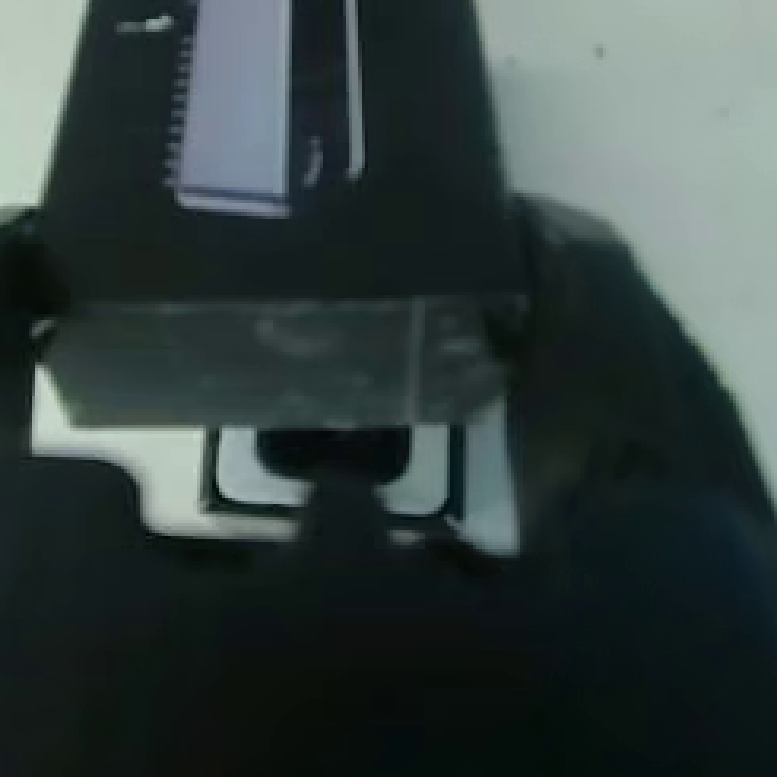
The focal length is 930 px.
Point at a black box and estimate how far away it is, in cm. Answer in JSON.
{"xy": [277, 223], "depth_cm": 10.5}
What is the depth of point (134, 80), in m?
0.121
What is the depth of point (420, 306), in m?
0.098
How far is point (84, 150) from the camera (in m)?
0.115
